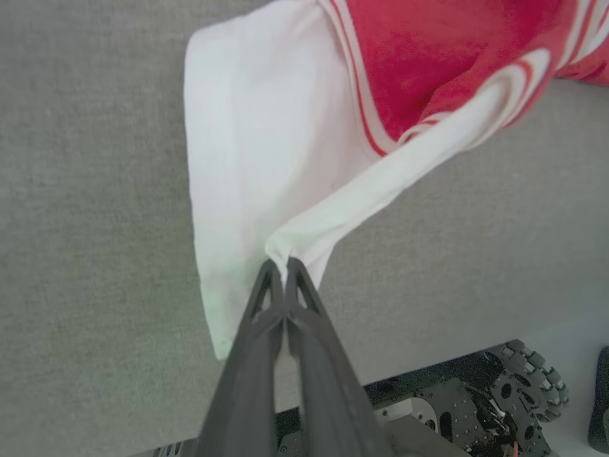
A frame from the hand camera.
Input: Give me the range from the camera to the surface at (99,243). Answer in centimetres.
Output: 12.2 cm.
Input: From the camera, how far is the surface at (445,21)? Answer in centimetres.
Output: 15.0 cm.
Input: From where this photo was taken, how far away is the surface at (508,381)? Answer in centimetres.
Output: 47.7 cm.
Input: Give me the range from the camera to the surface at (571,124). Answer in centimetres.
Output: 19.9 cm.
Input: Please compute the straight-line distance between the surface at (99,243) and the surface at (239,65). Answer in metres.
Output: 0.093 m.
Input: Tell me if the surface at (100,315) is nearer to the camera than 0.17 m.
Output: Yes.
